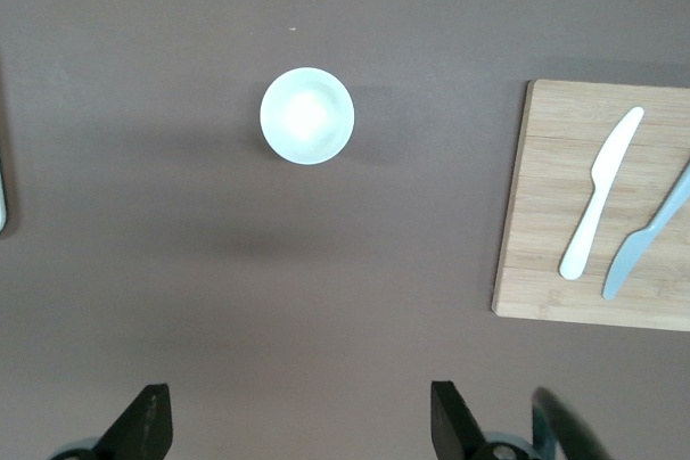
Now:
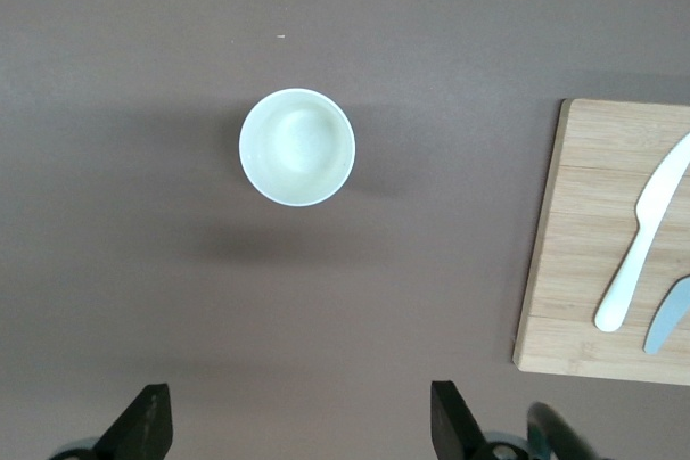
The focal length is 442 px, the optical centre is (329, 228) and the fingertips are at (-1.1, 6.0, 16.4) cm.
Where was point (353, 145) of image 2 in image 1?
[353, 118]
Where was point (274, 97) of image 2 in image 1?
[288, 75]
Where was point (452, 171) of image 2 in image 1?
[436, 142]
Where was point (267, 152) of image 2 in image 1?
[281, 123]
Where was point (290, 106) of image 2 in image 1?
[301, 85]
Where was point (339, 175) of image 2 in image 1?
[341, 140]
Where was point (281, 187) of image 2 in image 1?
[293, 151]
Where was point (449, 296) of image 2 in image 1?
[436, 251]
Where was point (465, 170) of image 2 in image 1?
[447, 141]
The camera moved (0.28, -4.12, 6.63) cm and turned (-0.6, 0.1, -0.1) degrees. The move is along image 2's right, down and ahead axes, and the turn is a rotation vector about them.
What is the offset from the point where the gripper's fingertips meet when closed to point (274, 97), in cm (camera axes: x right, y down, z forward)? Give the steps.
Same point in image 1: (288, 75)
Lens distortion: small
With the camera's turn undone = (288, 75) rotated by (0.6, -0.1, 0.1) degrees = (287, 70)
Shift in y = 70 - 97 = -27 px
Pixels from centre = 70 - 228 = -158 px
Depth = (focal length * move down - pixels from centre * move ahead) / shift = (442 * (-4.12) - (-158) * 6.63) / (-27) = (-1821.04 - (-1047.54)) / (-27) = -773.5 / (-27) = 28.6 cm
Right of the camera = (x - centre x) * depth / focal length = (274 - 329) * 28.6 / 442 = -3.6 cm
Down from the camera = (y - centre y) * depth / focal length = (97 - 228) * 28.6 / 442 = -8.5 cm
Offset = (right, down, depth) - fingertips = (-3.6, -8.5, 28.6) - (-1.1, 6.0, 16.4) = (-2.5, -14.5, 12.2) cm
Between the fingers? no
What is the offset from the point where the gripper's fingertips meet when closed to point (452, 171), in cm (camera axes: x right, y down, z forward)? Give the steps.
Same point in image 1: (436, 142)
Lens distortion: small
With the camera's turn undone = (436, 142) rotated by (0.6, -0.1, 0.1) degrees = (436, 137)
Shift in y = 137 - 171 = -34 px
Pixels from centre = 137 - 228 = -91 px
Depth = (focal length * move down - pixels from centre * move ahead) / shift = (442 * (-4.12) - (-91) * 6.63) / (-34) = (-1821.04 - (-603.33)) / (-34) = -1217.71 / (-34) = 35.8 cm
Right of the camera = (x - centre x) * depth / focal length = (452 - 329) * 35.8 / 442 = 10.0 cm
Down from the camera = (y - centre y) * depth / focal length = (171 - 228) * 35.8 / 442 = -4.6 cm
Offset = (right, down, depth) - fingertips = (10.0, -4.6, 35.8) - (-1.1, 6.0, 16.4) = (11.1, -10.6, 19.4) cm
Between the fingers? no
